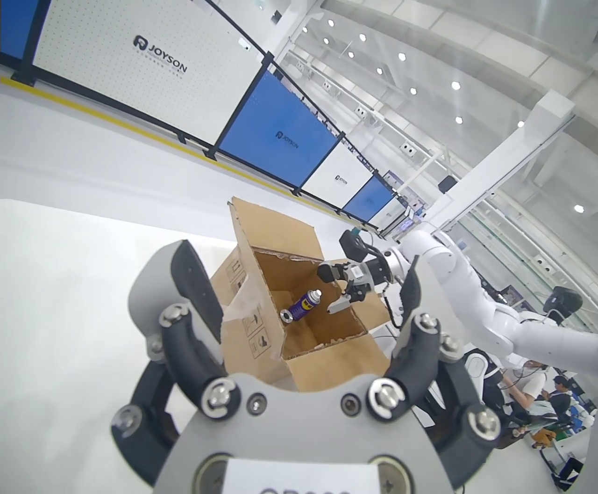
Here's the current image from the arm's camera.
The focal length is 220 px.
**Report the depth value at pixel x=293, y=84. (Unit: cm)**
That's 230.2 cm.

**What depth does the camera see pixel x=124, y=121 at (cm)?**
The camera is 176.3 cm from pixel x=124, y=121.

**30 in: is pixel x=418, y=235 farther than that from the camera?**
No.

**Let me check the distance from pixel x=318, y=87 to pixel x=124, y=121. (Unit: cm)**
roughly 629.5 cm

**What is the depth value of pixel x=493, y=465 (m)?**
Estimated at 1.868 m.

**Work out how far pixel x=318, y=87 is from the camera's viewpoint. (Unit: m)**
That's 6.486 m.

